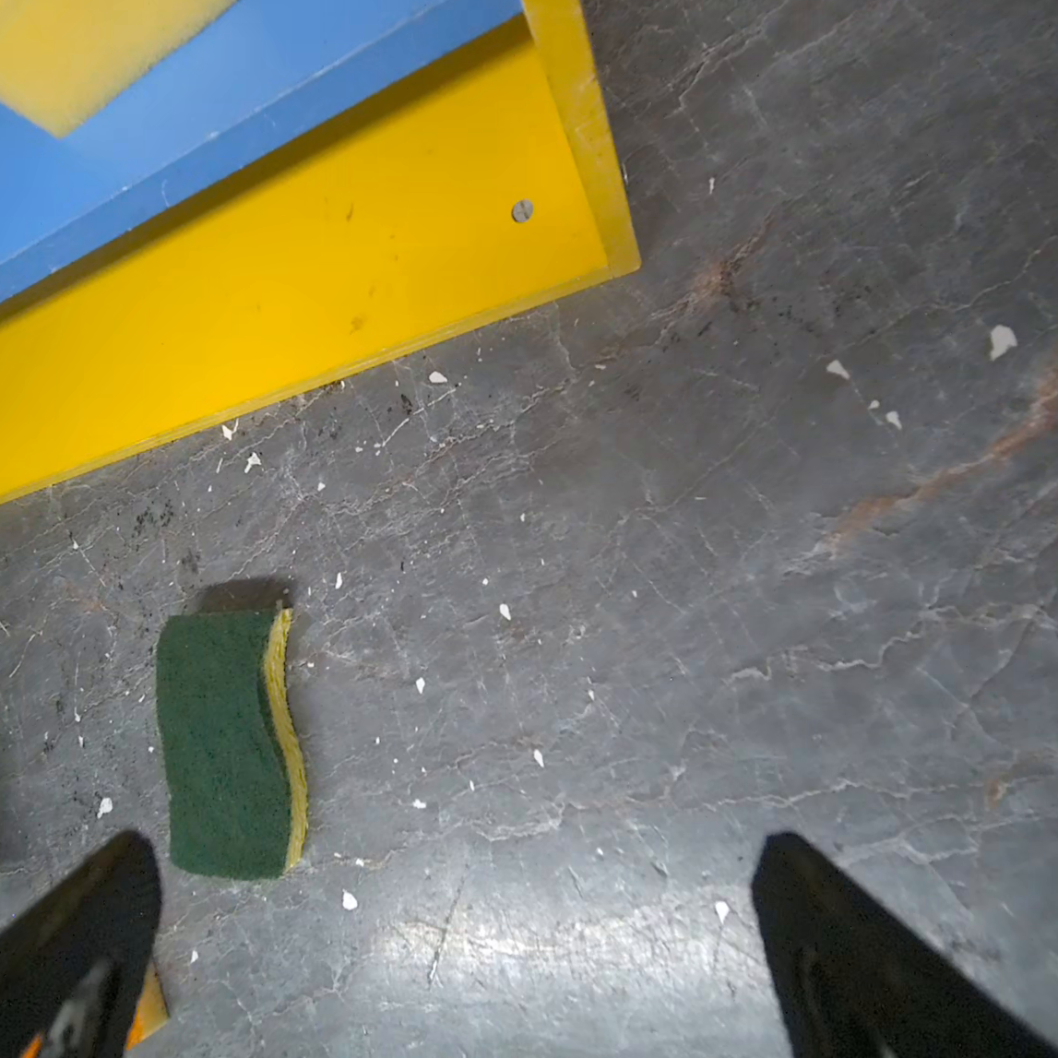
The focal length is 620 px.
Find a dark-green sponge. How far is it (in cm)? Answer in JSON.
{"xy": [235, 775], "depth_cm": 28.1}
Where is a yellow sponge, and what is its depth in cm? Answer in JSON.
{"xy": [57, 22], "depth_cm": 15.7}
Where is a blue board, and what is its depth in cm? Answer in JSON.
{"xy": [14, 198], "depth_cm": 19.2}
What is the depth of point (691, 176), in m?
0.254
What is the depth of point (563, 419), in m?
0.265
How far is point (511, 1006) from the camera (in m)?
0.248
